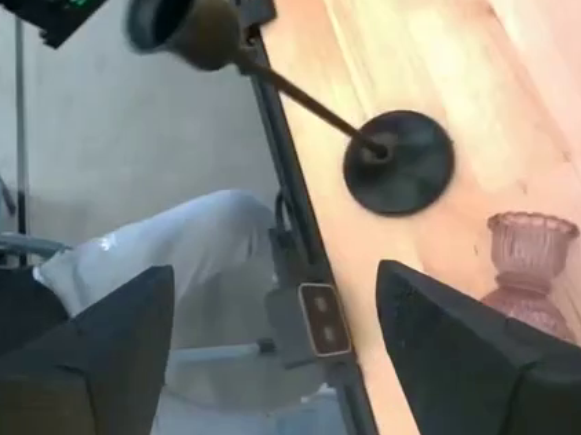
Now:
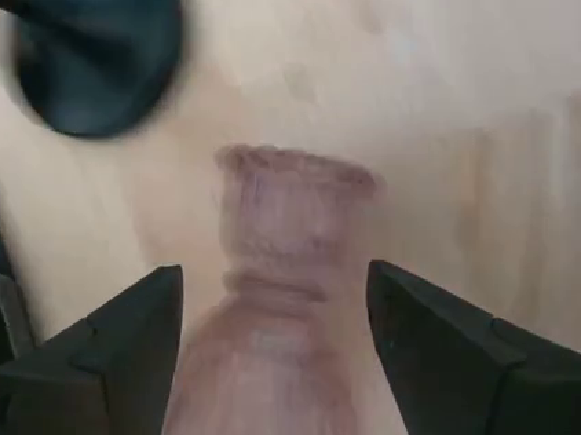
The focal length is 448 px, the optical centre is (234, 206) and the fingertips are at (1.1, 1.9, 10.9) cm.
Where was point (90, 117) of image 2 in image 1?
[395, 203]
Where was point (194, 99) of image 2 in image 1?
[459, 195]
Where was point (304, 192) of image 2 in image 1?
[541, 234]
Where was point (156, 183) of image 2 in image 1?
[434, 239]
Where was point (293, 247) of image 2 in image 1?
[534, 261]
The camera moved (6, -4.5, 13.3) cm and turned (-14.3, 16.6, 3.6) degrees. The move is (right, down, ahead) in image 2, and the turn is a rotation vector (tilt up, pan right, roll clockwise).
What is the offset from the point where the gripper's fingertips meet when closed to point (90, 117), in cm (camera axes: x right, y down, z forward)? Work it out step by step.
Same point in image 1: (395, 203)
Lens distortion: small
With the camera's turn undone = (395, 203) rotated by (14.3, -16.6, -3.6) degrees = (257, 85)
Parallax in x = 257 - 90 = 167 px
Pixels from centre = 257 - 234 = 23 px
Depth = (focal length * move right - pixels from centre * move ahead) / parallax = (448 * 6 - 23 * 13.3) / 167 = (2688 - 305.9) / 167 = 2382.1 / 167 = 14.3 cm
Right of the camera = (x - centre x) * depth / focal length = (90 - 234) * 14.3 / 448 = -4.6 cm
Down from the camera = (y - centre y) * depth / focal length = (117 - 206) * 14.3 / 448 = -2.8 cm
Offset = (right, down, depth) - fingertips = (-4.6, -2.8, 14.3) - (1.1, 1.9, 10.9) = (-5.7, -4.7, 3.4) cm
Between the fingers? no
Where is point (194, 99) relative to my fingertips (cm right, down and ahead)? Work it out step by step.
Same point in image 1: (459, 195)
Lens distortion: small
With the camera's turn undone = (459, 195) rotated by (14.3, -16.6, -3.6) degrees = (314, 76)
Parallax in x = 314 - 194 = 120 px
Pixels from centre = 314 - 234 = 80 px
Depth = (focal length * move right - pixels from centre * move ahead) / parallax = (448 * 6 - 80 * 13.3) / 120 = (2688 - 1064) / 120 = 1624 / 120 = 13.5 cm
Right of the camera = (x - centre x) * depth / focal length = (194 - 234) * 13.5 / 448 = -1.2 cm
Down from the camera = (y - centre y) * depth / focal length = (99 - 206) * 13.5 / 448 = -3.2 cm
Offset = (right, down, depth) - fingertips = (-1.2, -3.2, 13.5) - (1.1, 1.9, 10.9) = (-2.3, -5.1, 2.6) cm
Between the fingers? no
